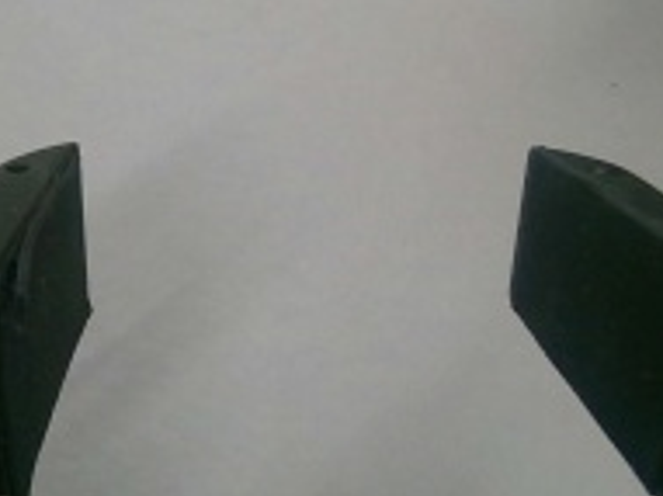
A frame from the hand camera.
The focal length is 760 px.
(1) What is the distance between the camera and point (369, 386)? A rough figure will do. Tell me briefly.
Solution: Roughly 175mm.
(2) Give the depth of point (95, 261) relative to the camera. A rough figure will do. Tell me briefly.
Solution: Close to 157mm.
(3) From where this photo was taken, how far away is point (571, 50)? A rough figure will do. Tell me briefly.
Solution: About 258mm.
